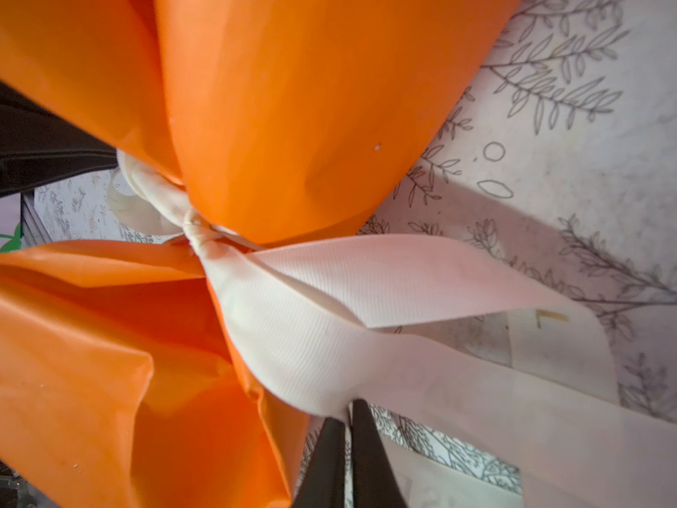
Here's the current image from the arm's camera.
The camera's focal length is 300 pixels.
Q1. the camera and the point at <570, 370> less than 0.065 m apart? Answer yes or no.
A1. No

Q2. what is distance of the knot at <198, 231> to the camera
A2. Approx. 0.090 m

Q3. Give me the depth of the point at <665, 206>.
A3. Approx. 0.072 m

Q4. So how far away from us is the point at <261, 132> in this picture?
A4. Approx. 0.065 m

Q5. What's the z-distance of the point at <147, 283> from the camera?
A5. Approx. 0.101 m

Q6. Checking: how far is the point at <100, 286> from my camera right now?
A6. Approx. 0.096 m

